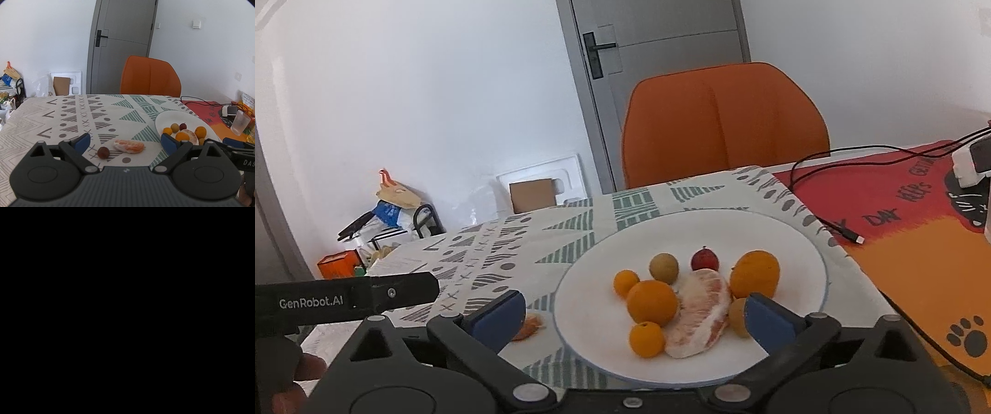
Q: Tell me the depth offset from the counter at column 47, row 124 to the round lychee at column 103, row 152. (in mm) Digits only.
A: -54
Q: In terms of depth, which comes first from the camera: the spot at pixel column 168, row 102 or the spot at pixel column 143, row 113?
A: spot at pixel column 143, row 113
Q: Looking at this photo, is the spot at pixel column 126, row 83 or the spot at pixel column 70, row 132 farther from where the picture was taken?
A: spot at pixel column 126, row 83
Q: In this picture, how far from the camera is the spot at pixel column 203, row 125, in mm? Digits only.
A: 320
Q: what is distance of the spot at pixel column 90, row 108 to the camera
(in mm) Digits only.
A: 366
